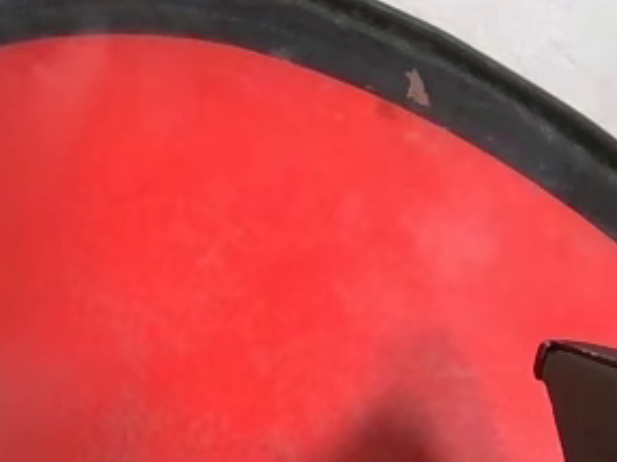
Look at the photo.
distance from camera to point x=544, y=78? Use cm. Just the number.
18.9
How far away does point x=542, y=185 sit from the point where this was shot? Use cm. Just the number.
15.6
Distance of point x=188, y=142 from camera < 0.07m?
no
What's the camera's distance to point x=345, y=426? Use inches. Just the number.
4.6
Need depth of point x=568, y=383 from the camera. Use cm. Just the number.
10.8
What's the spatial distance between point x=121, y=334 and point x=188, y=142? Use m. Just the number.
0.036
